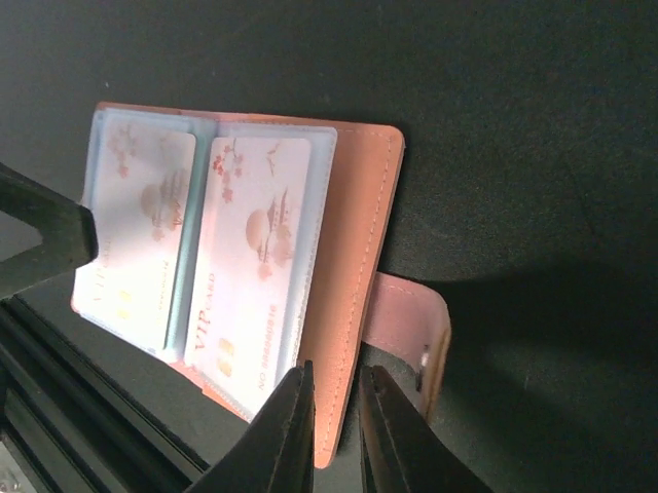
Mirror the photo across its vertical centre line. From the blossom-printed card near (257, 175), which way is the orange wallet near (357, 305) now, right or left? left
An arm moving in from the image's right side grabs the first object it reaches horizontally. Which is it, the blossom-printed card near (257, 175) or the orange wallet near (357, 305)? the orange wallet
If this photo were flipped upside down, would the orange wallet near (357, 305) appear above the blossom-printed card near (257, 175)? yes
Suppose the image is a map with north at the bottom. Is the blossom-printed card near (257, 175) north of the orange wallet near (357, 305)? no
